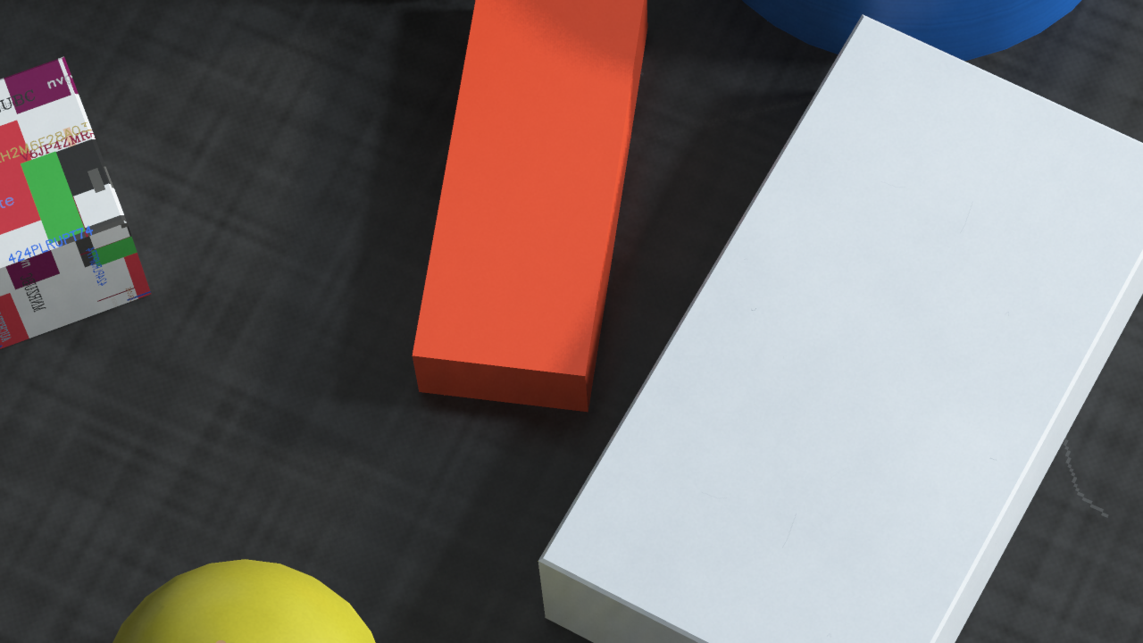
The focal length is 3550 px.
The distance from the camera to the block at (530, 202) is 81.7cm.
The point at (804, 428) lies at roughly 77.3cm from the camera.
Going straight from the block at (530, 202) to the point at (957, 156) covers 9.8cm.
The actual distance between the point at (1071, 563) and the point at (639, 587) is close to 10.5cm.
From the point at (804, 428) to the point at (645, 453) it is 3.5cm.
The estimated depth of the point at (1071, 563) from the camera is 79.7cm.
The point at (957, 156) appears at a camera distance of 79.9cm.
The actual distance between the point at (1063, 205) and the point at (819, 1) is close to 8.3cm.
